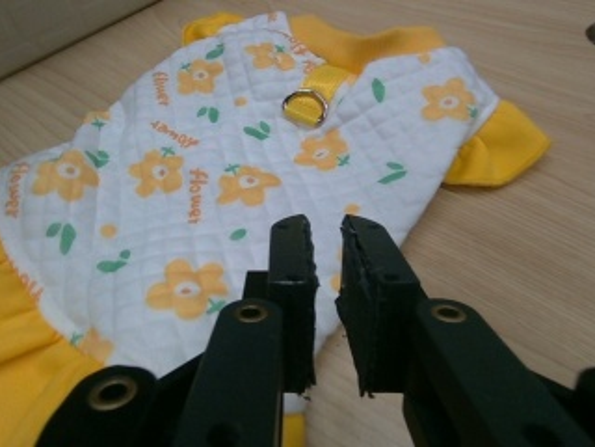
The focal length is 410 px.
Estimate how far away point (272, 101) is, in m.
0.226
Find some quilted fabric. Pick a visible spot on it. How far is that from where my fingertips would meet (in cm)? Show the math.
Where the fingertips would meet: at (321, 246), depth ≈ 11.2 cm
Quilted fabric: at (134, 211), depth ≈ 18.8 cm
Forward = object depth - fingertip depth = 18.8 - 11.2 = 7.6 cm
Right of the fingertips ≈ -8.1 cm
Down from the fingertips ≈ -1.2 cm
Total distance = sqrt(forward^2 + right^2 + down^2) = sqrt(7.6^2 + (-8.1)^2 + (-1.2)^2) = 11.2 cm
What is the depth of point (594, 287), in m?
0.164
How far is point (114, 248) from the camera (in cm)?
17.4
